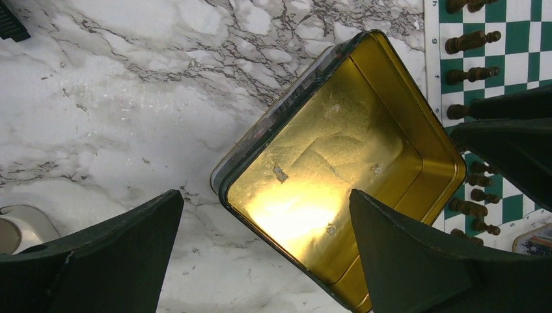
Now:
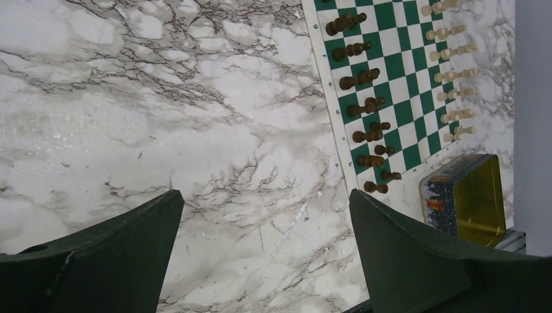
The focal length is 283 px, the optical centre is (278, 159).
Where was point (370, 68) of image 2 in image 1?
[486, 96]
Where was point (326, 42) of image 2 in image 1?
[442, 61]
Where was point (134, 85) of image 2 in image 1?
[229, 84]
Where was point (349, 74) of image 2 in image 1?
[461, 101]
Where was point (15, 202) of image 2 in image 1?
[93, 193]
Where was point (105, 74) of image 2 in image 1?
[202, 68]
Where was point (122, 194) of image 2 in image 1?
[194, 202]
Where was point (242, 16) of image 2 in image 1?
[356, 20]
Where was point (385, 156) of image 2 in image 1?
[482, 203]
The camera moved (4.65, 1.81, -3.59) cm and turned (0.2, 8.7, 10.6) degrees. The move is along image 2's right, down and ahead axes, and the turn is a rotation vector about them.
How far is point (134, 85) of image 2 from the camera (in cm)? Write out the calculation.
Same point in image 1: (229, 84)
Lens distortion: small
With the camera's turn undone = (229, 84) rotated by (-0.2, -8.7, -10.6) degrees = (170, 97)
Parallax in x = 170 − 134 = 36 px
Pixels from centre = 170 − 278 = -108 px
Depth = (focal length × move right − pixels from centre × move ahead) ÷ parallax = (283 × 4.65 − (-108) × (-3.59)) ÷ 36 = (1315.95 − 387.72) ÷ 36 = 928.23 ÷ 36 = 25.8 cm
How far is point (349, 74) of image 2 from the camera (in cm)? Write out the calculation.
Same point in image 1: (461, 101)
Lens distortion: small
With the camera's turn undone = (461, 101) rotated by (-0.2, -8.7, -10.6) degrees = (393, 80)
Parallax in x = 393 − 349 = 44 px
Pixels from centre = 393 − 278 = 115 px
Depth = (focal length × move right − pixels from centre × move ahead) ÷ parallax = (283 × 4.65 − 115 × (-3.59)) ÷ 44 = (1315.95 − (-412.85)) ÷ 44 = 1728.8 ÷ 44 = 39.3 cm
